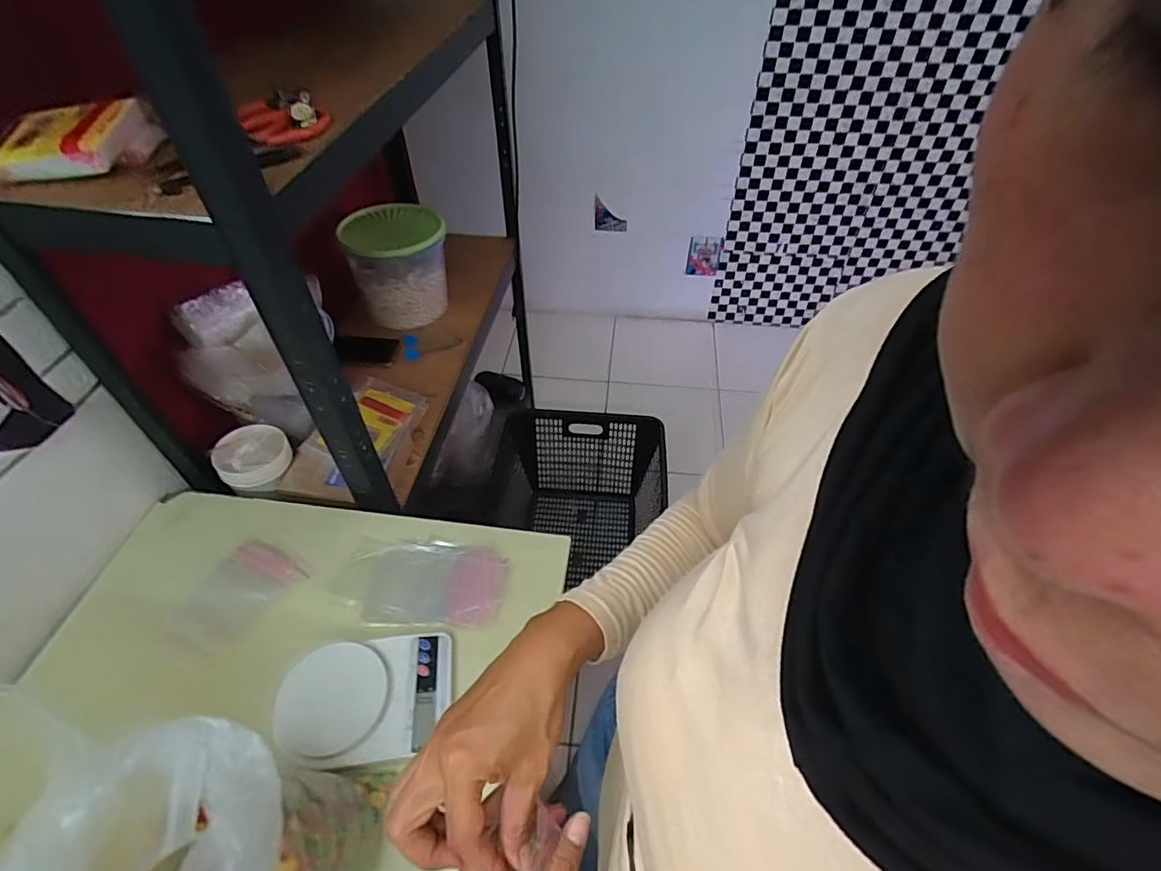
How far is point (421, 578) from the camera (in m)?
0.704
